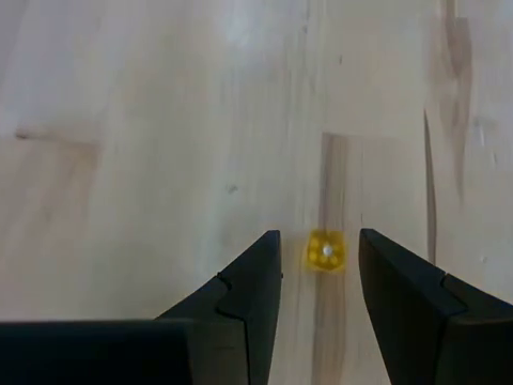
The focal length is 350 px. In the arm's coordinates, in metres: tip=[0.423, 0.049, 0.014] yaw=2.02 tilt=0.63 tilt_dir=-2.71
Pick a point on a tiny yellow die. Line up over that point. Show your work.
Tiny yellow die: at (325, 251)
Spot straight below the gripper: (322, 257)
Offset right in the image ≈ 0.001 m
Offset up in the image ≈ 0.002 m
Image right, in the arm's axes = (cos(yaw), sin(yaw)) = (cos(2.02), sin(2.02)) = (-0.434, 0.901)
Image up, in the arm's axes = (-sin(yaw), cos(yaw)) = (-0.901, -0.434)
Move = offset right × image right + offset up × image up = 0.001 × (-0.434, 0.901) + 0.002 × (-0.901, -0.434) = (-0.002, 0.000) m
Goal = tip + move = (0.423, 0.049) + (-0.002, 0.000) = (0.421, 0.049) m
Length of the move = √((-0.002)² + 0.000²) = 0.002 m
Lined up already (within 0.02 m)? 0.002 < 0.02, so yes
